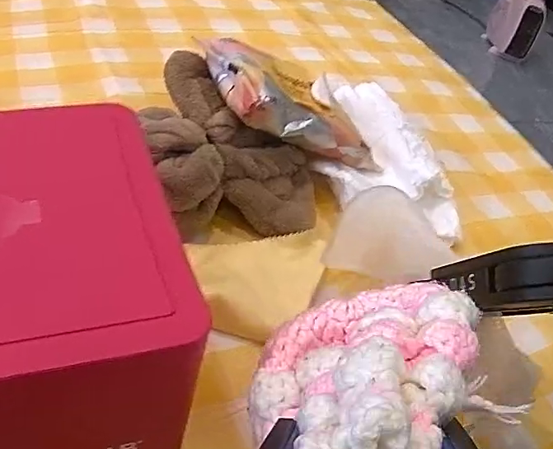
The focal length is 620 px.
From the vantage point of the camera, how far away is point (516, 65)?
5.942 feet

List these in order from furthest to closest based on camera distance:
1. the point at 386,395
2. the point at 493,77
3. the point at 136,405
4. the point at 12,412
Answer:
1. the point at 493,77
2. the point at 136,405
3. the point at 12,412
4. the point at 386,395

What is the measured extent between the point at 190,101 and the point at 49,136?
15.4cm

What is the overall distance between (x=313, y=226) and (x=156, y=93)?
0.525 feet

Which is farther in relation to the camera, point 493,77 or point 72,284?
point 493,77

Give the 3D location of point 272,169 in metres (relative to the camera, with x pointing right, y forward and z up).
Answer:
(-0.003, 0.359, 0.032)

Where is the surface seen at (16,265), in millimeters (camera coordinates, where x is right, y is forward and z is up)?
(-75, 165, -10)

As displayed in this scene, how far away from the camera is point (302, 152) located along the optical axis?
0.387 m

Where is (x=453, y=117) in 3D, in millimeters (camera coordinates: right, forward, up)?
(159, 543, 100)

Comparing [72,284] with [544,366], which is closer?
[72,284]

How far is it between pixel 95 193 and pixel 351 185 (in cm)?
20.7

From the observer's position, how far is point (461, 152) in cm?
50.0

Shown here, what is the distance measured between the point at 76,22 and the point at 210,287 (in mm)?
322

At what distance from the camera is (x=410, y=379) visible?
5.31 inches

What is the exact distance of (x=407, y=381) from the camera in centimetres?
13.4

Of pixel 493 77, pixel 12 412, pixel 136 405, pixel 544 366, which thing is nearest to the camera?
pixel 12 412

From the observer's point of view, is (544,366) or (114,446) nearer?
(114,446)

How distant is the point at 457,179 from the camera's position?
0.465m

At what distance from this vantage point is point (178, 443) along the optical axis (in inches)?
8.05

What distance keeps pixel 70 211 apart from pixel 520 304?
5.73 inches

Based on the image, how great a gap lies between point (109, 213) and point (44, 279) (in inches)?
1.28

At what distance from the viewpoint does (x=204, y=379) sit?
11.17 inches

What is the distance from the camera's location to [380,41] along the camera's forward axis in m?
0.622
